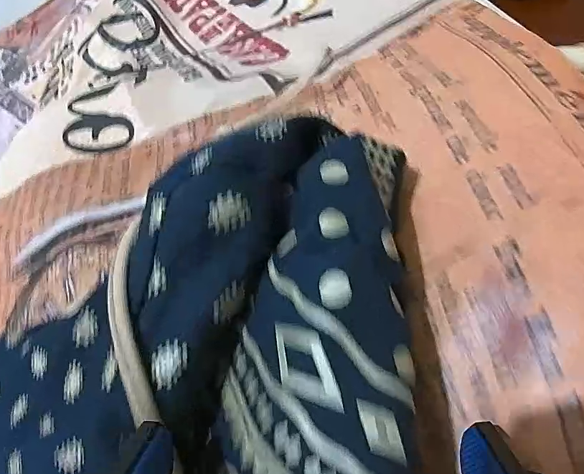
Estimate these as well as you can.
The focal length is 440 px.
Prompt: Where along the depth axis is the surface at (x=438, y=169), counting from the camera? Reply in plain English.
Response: The surface at (x=438, y=169) sits 152 millimeters from the camera.

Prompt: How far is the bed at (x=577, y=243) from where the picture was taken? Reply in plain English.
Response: The camera is separated from the bed at (x=577, y=243) by 109 millimeters.

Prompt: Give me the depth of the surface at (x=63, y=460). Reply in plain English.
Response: The distance between the lens and the surface at (x=63, y=460) is 112 millimeters.

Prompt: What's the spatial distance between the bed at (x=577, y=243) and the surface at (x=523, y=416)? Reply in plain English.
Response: The distance of the bed at (x=577, y=243) from the surface at (x=523, y=416) is about 53 millimeters.

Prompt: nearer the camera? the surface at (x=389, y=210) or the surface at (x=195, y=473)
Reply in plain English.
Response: The surface at (x=389, y=210) and the surface at (x=195, y=473) differ in depth, and the closer of them is the surface at (x=195, y=473).

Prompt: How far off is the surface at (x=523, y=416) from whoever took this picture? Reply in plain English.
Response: The estimated depth of the surface at (x=523, y=416) from the camera is 96 millimeters.

